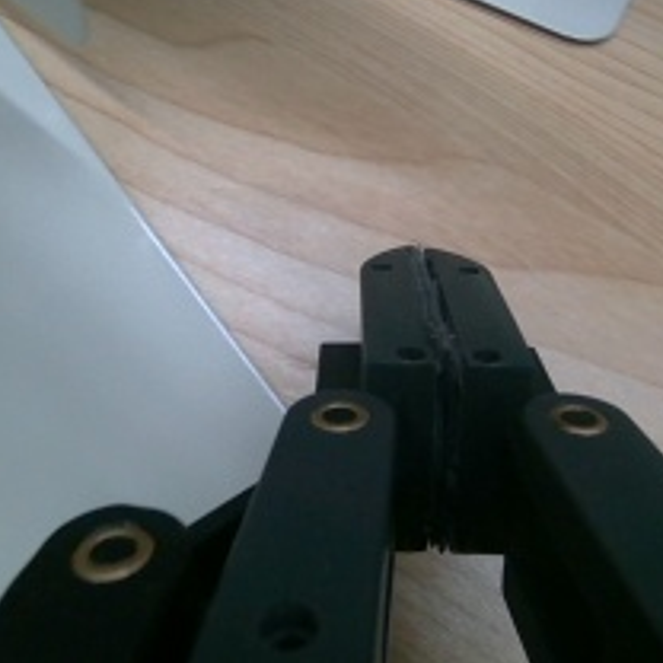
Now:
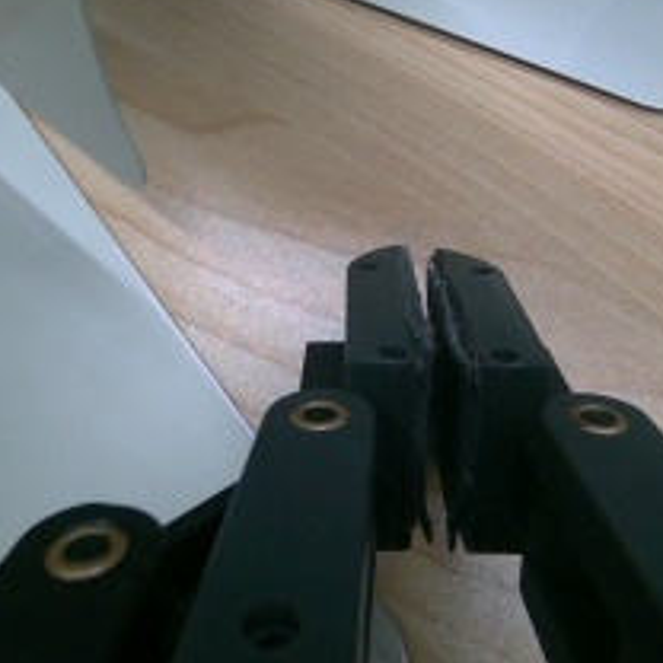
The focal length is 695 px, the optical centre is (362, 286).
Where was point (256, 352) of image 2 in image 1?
[241, 233]
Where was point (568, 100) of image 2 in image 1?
[529, 29]
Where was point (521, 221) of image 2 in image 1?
[483, 129]
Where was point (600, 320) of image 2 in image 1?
[555, 213]
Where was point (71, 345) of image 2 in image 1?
[68, 225]
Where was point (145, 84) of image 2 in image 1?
[134, 4]
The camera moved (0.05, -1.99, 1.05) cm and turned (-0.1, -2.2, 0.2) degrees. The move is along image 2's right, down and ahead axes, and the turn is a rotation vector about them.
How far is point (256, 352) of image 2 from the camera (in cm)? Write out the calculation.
In image 1: (241, 233)
Lens distortion: small
With the camera's turn undone = (241, 233) rotated by (0.1, 2.2, -0.2) degrees = (268, 232)
Disparity in y = 232 - 352 = -120 px
Pixels from centre = 232 - 286 = -54 px
Depth = (focal length * move down - pixels from centre * move ahead) / disparity = (695 * (-1.99) - (-54) * 1.05) / (-120) = (-1383.05 - (-56.7)) / (-120) = -1326.35 / (-120) = 11.1 cm
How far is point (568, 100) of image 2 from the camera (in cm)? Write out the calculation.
In image 1: (529, 29)
Lens distortion: small
With the camera's turn undone = (529, 29) rotated by (0.1, 2.2, -0.2) degrees = (557, 24)
Disparity in y = 24 - 100 = -76 px
Pixels from centre = 24 - 286 = -262 px
Depth = (focal length * move down - pixels from centre * move ahead) / disparity = (695 * (-1.99) - (-262) * 1.05) / (-76) = (-1383.05 - (-275.1)) / (-76) = -1107.95 / (-76) = 14.6 cm
